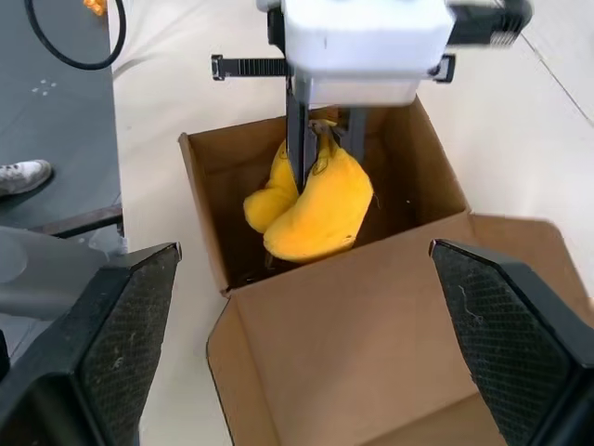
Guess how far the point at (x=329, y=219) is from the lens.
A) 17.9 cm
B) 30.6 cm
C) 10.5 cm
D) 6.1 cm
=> A
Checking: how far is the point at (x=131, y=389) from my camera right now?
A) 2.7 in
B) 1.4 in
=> A
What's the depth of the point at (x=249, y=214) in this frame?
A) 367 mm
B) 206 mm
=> B
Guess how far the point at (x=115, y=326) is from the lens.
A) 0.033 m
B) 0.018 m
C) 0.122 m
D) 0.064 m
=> D
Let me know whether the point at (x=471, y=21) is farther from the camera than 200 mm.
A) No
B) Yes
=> A
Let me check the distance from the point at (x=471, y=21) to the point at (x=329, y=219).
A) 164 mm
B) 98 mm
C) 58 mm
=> B
